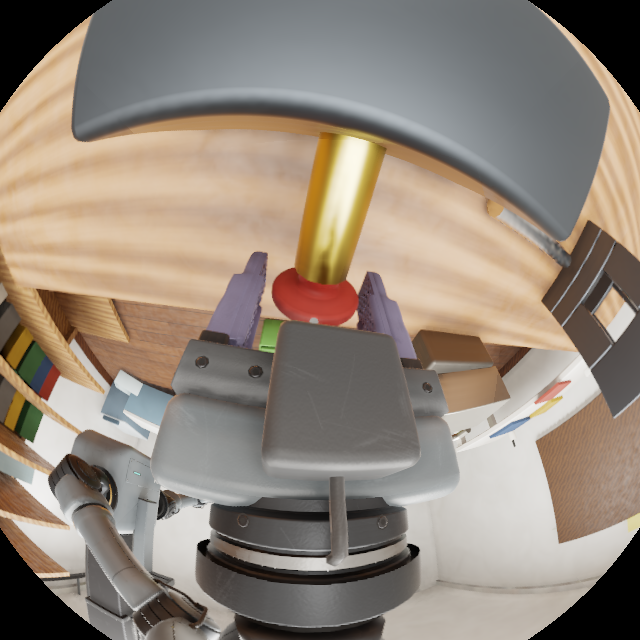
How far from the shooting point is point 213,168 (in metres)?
0.138

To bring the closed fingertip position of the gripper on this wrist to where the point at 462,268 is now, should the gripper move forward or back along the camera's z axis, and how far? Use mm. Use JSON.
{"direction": "forward", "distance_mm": 55}

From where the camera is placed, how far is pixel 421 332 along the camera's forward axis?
0.874ft

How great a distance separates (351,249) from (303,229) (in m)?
0.025

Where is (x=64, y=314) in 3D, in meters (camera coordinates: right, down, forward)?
(-2.181, -0.047, 1.079)

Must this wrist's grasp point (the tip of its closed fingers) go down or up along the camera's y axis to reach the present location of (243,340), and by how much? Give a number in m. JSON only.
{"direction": "down", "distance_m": 0.037}

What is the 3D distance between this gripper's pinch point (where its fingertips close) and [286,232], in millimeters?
58

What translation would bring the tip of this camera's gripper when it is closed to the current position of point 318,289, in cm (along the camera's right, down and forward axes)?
(0.3, 1.3, -3.6)

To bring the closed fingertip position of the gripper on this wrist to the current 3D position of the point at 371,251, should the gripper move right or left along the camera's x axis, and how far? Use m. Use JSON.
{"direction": "right", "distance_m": 0.050}

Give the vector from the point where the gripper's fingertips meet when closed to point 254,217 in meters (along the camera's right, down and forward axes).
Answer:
(-0.050, -0.056, 0.016)

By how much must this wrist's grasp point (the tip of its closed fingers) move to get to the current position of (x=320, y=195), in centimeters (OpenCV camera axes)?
(0.4, -2.3, -6.9)

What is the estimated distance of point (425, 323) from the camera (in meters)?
0.266

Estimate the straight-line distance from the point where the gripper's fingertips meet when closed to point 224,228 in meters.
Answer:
0.095

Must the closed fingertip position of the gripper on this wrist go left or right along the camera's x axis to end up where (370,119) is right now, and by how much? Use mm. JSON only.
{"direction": "right", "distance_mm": 17}

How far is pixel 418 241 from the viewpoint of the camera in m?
0.191

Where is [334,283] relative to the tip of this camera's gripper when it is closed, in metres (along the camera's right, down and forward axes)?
(0.011, 0.010, -0.040)

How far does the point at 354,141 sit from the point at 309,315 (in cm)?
8.2

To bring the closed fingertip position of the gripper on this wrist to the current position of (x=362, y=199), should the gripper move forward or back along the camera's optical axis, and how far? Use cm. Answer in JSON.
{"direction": "back", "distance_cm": 7.0}

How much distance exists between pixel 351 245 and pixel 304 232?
2.3 cm

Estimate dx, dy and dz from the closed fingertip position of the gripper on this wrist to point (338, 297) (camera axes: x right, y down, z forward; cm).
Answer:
(1.4, 1.6, -2.9)
